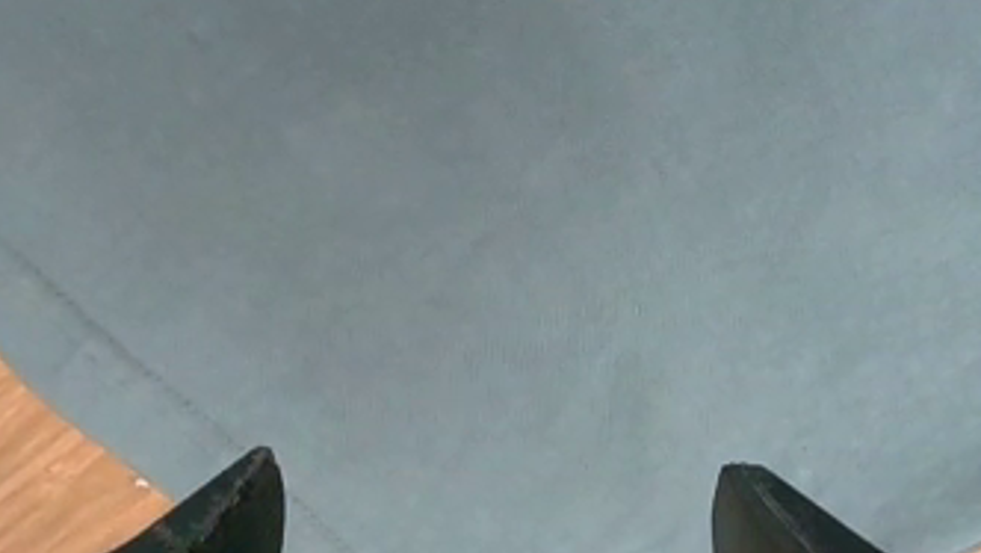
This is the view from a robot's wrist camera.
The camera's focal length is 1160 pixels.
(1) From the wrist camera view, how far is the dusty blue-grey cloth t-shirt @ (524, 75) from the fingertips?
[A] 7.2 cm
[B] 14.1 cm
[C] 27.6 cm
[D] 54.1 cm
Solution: [A] 7.2 cm
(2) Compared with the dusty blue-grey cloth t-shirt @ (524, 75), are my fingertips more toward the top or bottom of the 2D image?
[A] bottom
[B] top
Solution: [A] bottom
